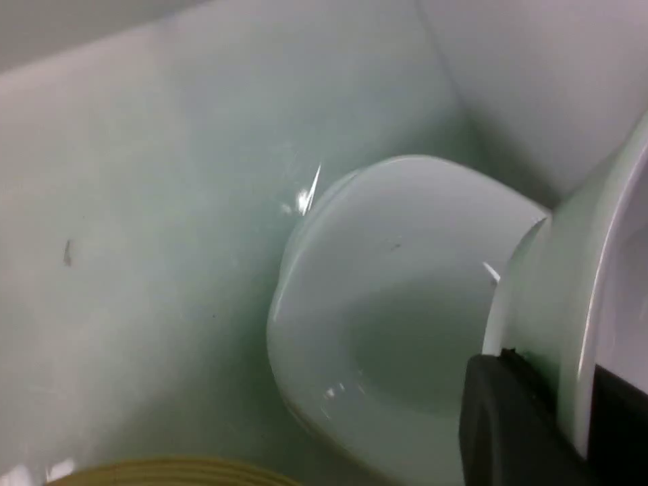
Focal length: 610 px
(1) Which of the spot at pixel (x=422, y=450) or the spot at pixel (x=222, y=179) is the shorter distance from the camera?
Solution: spot at pixel (x=422, y=450)
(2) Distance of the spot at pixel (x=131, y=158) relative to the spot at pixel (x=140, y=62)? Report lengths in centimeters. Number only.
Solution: 5.4
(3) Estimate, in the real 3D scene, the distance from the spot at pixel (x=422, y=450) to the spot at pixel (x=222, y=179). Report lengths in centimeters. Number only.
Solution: 16.3
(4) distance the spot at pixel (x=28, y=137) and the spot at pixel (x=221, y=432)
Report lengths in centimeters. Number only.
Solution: 18.2
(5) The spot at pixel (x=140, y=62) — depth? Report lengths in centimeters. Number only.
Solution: 32.5
